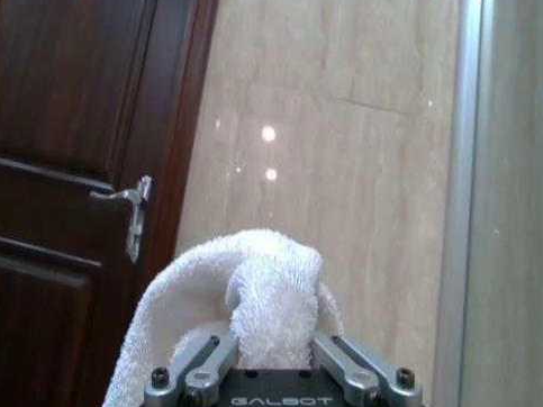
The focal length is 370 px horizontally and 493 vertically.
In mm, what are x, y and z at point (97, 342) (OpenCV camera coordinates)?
(-383, 229, 773)

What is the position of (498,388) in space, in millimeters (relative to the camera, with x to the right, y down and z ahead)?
(400, 245, 657)

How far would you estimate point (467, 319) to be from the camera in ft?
2.188

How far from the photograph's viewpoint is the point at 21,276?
31.34 inches

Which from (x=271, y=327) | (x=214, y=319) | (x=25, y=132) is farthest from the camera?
(x=25, y=132)

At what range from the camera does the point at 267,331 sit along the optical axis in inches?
6.80

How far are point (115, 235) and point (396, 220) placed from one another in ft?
1.998

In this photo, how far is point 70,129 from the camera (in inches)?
33.64

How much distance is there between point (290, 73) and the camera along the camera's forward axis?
77.9 cm

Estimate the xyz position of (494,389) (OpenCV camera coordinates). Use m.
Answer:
(0.391, 0.246, 0.655)

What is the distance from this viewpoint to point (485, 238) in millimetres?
683

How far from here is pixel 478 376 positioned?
2.137 ft

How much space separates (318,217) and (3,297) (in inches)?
28.30

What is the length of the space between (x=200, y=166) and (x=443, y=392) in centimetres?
54.8

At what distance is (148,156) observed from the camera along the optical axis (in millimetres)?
846

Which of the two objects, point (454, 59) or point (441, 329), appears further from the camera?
point (454, 59)

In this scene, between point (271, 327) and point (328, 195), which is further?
point (328, 195)

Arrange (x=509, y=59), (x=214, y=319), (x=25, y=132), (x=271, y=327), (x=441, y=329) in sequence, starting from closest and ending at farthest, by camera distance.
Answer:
(x=271, y=327), (x=214, y=319), (x=441, y=329), (x=509, y=59), (x=25, y=132)

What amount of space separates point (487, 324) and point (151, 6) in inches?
35.71

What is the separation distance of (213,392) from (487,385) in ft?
2.264

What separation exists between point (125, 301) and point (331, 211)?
1.546 feet

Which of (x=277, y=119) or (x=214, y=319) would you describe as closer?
(x=214, y=319)

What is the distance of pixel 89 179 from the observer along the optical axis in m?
0.835
